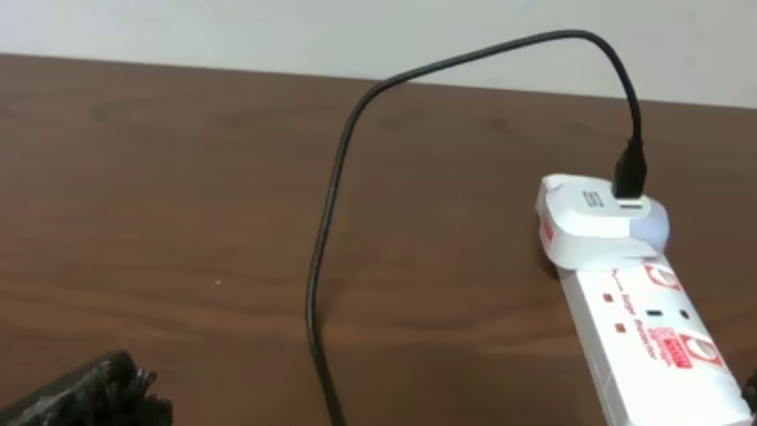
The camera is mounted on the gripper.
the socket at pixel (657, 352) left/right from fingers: 0.104 meters right
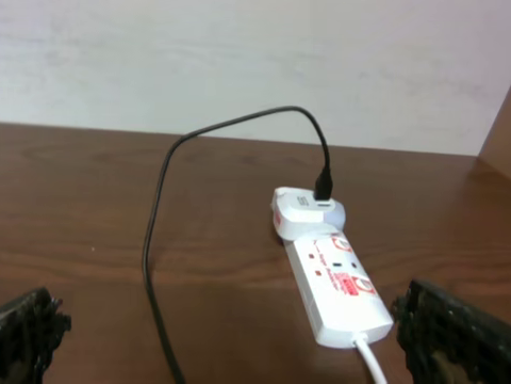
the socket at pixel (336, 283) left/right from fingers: 0.101 meters right
